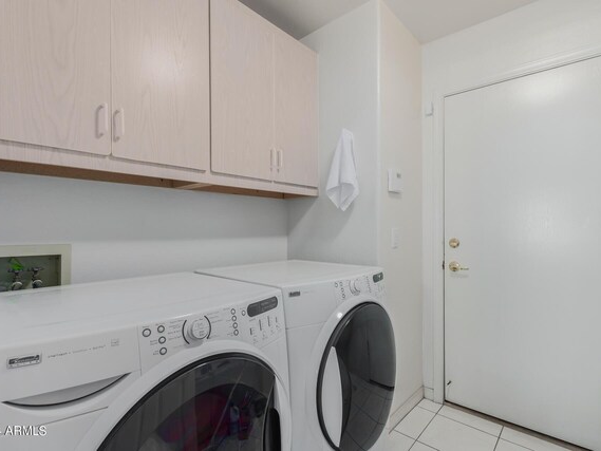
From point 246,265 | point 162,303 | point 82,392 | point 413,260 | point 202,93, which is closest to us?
point 82,392

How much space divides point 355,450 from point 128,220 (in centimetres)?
138

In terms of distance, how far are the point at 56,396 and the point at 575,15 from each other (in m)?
2.64

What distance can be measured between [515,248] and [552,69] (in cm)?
103

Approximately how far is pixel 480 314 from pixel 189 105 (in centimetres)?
202

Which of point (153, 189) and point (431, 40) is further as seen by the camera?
point (431, 40)

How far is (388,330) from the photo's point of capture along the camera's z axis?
4.67 ft

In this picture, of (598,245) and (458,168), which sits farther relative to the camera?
(458,168)

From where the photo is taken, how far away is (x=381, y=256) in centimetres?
175

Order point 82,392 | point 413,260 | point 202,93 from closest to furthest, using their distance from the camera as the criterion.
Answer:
1. point 82,392
2. point 202,93
3. point 413,260

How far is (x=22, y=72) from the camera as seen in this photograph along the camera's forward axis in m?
0.95

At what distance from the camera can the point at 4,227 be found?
1168 millimetres

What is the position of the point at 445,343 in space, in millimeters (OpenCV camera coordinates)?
(980, 798, 2105)

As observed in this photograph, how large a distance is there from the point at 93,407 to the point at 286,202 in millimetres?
1697

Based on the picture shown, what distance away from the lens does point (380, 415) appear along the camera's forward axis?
1.40 m

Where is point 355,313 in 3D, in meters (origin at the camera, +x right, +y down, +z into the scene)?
(0.22, 0.34, 1.24)

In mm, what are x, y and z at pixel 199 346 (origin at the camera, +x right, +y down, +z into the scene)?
(-238, 287, 757)

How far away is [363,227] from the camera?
70.2 inches

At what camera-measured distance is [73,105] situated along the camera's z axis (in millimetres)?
1037

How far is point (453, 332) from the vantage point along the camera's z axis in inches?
81.4

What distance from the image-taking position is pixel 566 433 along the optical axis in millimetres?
1675

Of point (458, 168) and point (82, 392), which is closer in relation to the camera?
point (82, 392)

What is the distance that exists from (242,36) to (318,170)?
82cm
